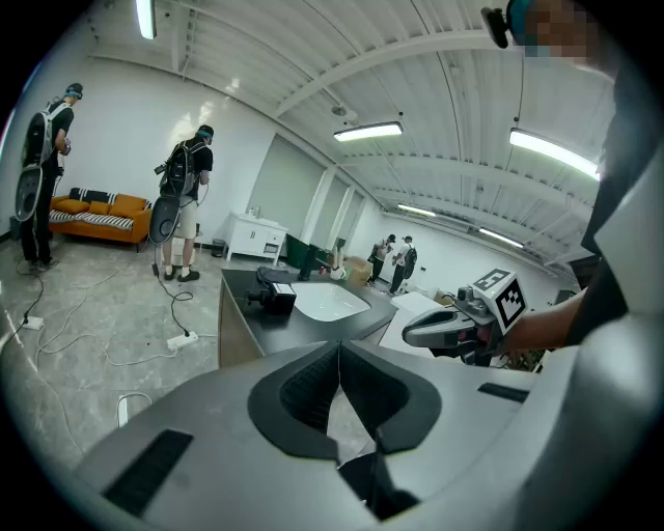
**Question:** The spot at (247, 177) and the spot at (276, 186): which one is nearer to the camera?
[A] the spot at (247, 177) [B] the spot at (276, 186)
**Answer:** A

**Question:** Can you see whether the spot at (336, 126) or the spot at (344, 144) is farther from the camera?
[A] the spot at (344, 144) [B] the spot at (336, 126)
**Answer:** A

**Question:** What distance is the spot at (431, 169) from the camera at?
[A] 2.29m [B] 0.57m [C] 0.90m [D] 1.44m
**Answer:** A

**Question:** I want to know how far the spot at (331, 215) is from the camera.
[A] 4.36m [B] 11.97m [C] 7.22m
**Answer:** A

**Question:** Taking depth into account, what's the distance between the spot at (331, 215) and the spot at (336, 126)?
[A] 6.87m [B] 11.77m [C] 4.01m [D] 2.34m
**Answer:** D

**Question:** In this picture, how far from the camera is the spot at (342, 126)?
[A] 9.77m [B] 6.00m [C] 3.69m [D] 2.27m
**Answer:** D

